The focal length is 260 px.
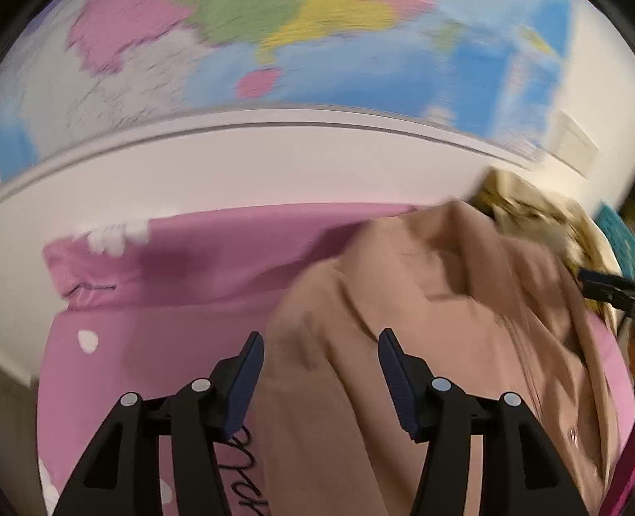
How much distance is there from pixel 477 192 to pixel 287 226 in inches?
11.15

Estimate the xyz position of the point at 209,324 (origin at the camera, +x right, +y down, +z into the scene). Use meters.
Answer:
(-0.099, 0.060, 0.215)

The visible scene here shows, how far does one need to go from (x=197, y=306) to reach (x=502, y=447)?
0.253m

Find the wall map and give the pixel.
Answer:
[277,47]

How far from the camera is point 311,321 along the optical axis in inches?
7.76

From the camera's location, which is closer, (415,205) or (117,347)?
(117,347)

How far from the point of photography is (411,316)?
218 millimetres

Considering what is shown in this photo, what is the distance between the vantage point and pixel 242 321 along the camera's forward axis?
0.732ft

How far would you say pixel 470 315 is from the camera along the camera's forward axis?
23.3 centimetres

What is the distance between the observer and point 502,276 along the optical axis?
0.805 ft

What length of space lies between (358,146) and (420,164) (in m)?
0.085

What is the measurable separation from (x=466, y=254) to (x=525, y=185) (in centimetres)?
16.0

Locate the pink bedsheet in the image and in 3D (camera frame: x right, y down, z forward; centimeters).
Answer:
(173,276), at (-16.6, 2.0, 26.4)

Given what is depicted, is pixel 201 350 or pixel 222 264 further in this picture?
pixel 222 264

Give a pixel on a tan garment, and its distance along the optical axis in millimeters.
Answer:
(403, 318), 214 millimeters

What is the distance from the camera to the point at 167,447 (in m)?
0.133

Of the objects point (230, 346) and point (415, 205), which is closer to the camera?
point (230, 346)

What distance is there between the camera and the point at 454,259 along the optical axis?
0.270m

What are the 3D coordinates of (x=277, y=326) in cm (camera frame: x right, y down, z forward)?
(-3.0, 5.0, 18.4)

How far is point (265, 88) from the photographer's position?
181 mm
